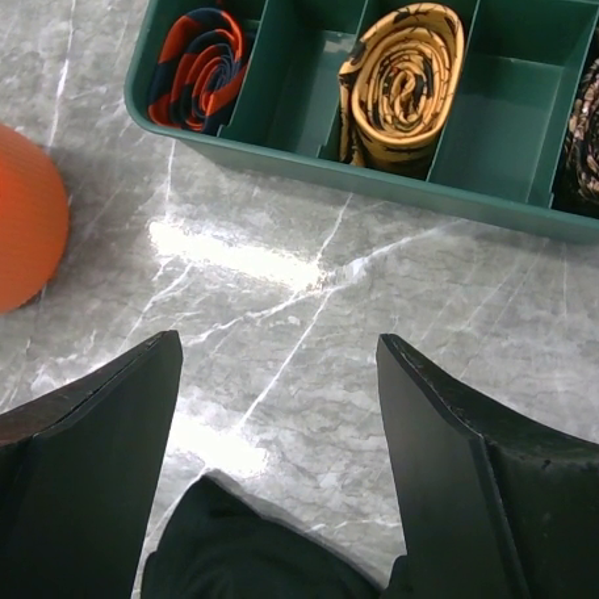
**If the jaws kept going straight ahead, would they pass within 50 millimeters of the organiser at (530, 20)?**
no

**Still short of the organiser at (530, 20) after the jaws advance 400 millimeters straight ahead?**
no

